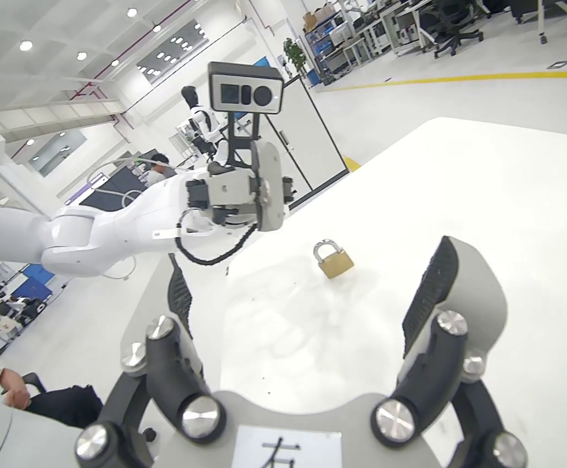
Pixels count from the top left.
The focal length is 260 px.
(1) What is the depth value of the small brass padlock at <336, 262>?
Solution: I'd estimate 391 millimeters.
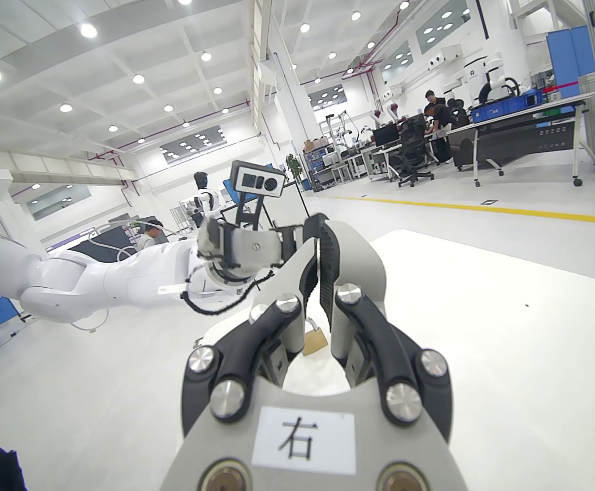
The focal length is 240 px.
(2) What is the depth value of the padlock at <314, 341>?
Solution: I'd estimate 393 millimeters.
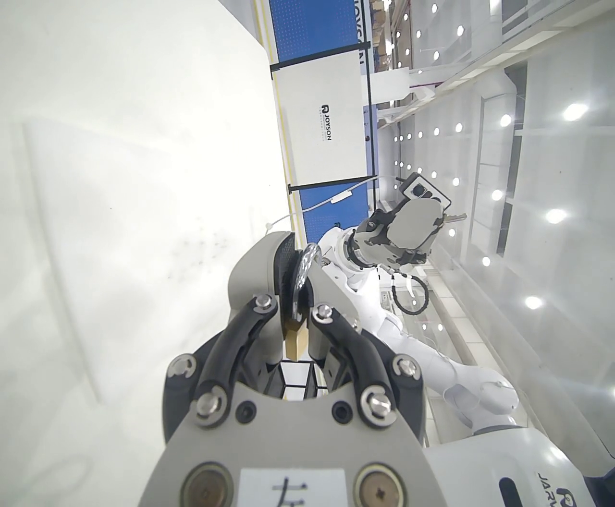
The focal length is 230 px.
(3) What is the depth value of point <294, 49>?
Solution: I'd estimate 2556 millimeters.
